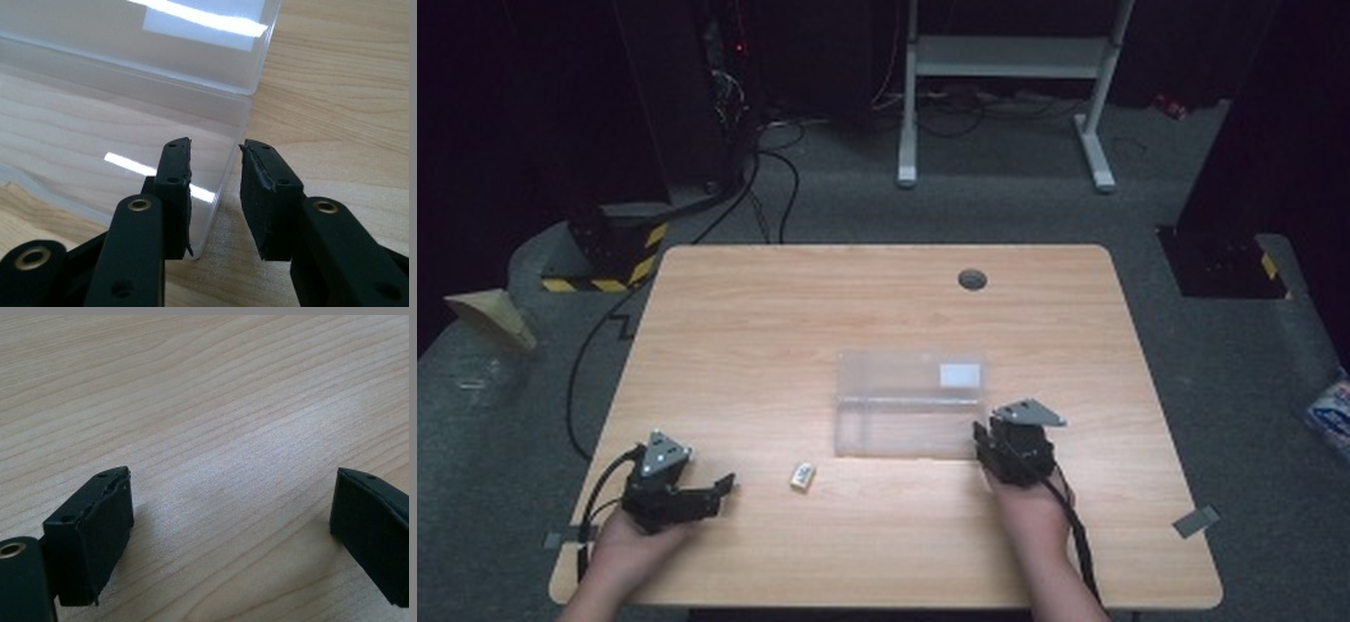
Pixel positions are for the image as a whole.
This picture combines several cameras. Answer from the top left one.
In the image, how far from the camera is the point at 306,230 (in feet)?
0.226

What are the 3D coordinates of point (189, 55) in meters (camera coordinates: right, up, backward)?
(-0.007, 0.048, -0.135)

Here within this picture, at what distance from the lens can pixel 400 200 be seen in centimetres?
12.2

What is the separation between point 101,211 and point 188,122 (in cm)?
6.0

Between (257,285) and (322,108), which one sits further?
(322,108)

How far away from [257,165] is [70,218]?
8.3 cm

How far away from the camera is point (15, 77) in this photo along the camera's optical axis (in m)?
0.161

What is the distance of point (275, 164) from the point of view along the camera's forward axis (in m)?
0.083

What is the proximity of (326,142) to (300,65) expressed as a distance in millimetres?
55

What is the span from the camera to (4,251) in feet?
0.356

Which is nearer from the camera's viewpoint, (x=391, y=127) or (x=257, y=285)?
(x=257, y=285)

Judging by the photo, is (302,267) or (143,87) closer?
(302,267)

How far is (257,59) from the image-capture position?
0.426ft

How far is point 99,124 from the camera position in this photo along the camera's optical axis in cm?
14.2

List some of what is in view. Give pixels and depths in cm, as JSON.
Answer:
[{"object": "box", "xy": [82, 120], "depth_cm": 14.4}]

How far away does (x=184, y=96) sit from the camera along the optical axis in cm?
14.2

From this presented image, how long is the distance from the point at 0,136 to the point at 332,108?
0.568 ft

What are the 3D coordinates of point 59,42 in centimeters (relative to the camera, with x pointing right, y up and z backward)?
(-7.9, 6.0, -14.7)
